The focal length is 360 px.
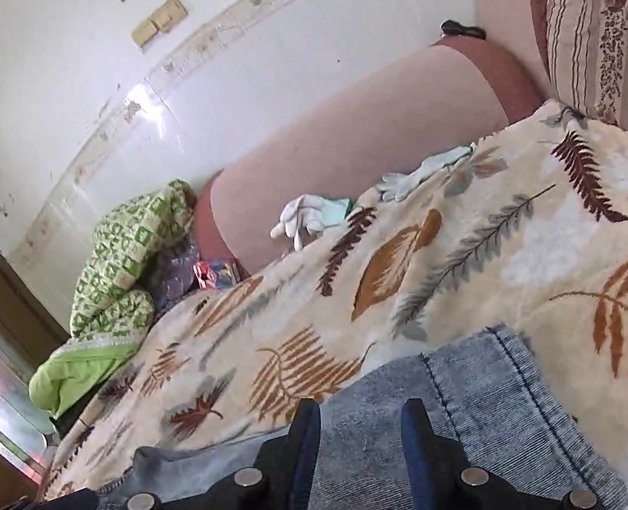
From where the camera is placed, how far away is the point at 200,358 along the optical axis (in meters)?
0.550

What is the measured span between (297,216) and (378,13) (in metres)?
0.605

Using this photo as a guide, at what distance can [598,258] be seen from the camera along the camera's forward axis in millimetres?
231

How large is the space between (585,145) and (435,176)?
0.259 m

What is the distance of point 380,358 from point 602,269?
0.639 ft

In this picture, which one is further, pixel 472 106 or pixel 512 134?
pixel 472 106

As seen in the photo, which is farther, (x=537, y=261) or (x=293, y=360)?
(x=293, y=360)

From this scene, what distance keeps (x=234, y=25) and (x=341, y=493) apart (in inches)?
40.74

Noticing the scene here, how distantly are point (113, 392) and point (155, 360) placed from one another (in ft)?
0.490

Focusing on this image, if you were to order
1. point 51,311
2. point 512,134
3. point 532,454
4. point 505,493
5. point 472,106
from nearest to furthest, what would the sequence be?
point 505,493
point 532,454
point 512,134
point 472,106
point 51,311

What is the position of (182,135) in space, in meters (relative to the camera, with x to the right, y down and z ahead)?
(-0.382, -0.355, 0.965)

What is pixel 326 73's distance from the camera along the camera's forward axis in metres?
0.875

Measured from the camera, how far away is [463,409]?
189 mm

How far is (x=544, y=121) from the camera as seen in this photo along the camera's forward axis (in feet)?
1.658

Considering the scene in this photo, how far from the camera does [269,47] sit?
0.853 meters

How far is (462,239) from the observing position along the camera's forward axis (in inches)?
15.03

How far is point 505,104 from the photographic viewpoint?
59.0 centimetres

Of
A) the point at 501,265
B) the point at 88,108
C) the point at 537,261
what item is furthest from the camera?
the point at 88,108

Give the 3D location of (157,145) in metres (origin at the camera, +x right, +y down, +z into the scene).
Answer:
(-0.470, -0.337, 0.980)

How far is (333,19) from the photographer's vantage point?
2.650 feet

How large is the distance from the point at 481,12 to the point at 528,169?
0.610m

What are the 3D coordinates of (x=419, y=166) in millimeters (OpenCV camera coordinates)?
(193, -170, 649)

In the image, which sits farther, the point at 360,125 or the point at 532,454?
the point at 360,125
